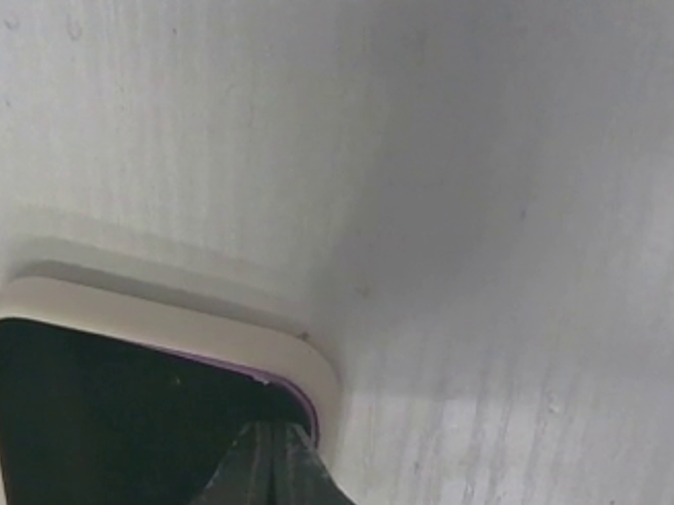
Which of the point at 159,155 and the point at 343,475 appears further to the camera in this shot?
the point at 343,475

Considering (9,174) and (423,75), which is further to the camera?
(9,174)

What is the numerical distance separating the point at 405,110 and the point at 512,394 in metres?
0.055

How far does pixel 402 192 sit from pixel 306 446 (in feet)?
0.144

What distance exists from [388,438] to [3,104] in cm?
9.6

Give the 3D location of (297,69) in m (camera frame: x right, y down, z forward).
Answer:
(-0.006, -0.028, 0.129)

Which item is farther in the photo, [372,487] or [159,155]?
[372,487]

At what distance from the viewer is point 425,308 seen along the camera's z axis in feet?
0.467

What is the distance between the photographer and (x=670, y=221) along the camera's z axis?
0.411 feet

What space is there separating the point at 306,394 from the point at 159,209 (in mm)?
43

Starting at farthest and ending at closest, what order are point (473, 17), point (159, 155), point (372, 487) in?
point (372, 487) → point (159, 155) → point (473, 17)

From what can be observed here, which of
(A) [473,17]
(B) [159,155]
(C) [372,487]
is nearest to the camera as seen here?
(A) [473,17]

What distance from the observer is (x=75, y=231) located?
154 mm

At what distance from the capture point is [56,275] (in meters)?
0.160

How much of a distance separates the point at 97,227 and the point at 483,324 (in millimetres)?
74

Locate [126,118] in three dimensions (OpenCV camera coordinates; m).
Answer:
(-0.037, -0.023, 0.140)

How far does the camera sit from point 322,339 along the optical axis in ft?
0.495

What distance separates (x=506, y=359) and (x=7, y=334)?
0.096 metres

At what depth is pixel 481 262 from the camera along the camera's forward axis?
0.446ft

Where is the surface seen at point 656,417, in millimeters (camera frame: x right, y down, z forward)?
(55, 29, 141)

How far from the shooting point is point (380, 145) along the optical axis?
0.431 feet

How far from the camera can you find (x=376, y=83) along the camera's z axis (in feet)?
0.417

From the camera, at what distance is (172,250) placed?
15.0cm
